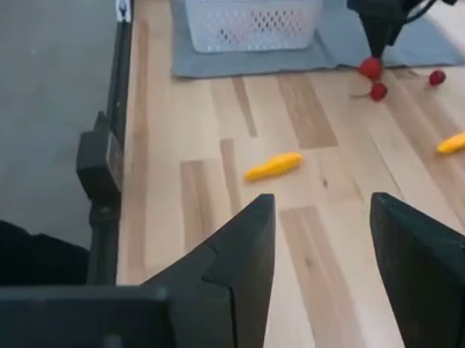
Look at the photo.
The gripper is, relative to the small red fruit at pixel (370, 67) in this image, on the left.
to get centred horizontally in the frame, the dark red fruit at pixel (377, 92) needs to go left.
